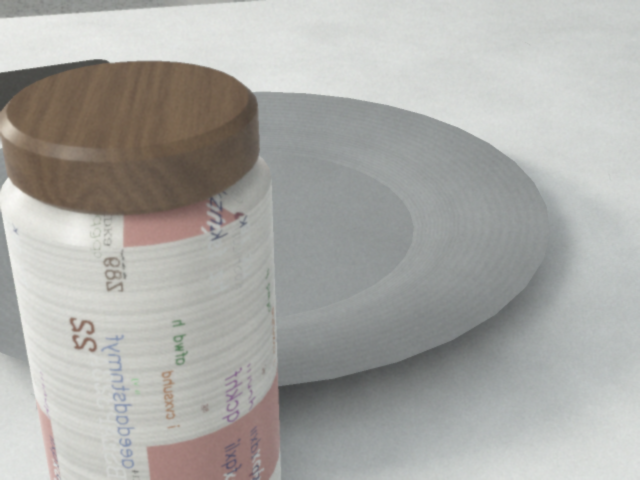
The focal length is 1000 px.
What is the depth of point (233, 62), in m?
0.60
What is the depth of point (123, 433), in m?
0.23
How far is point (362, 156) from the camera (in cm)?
46.5
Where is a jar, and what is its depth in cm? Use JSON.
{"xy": [145, 271], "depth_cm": 20.7}
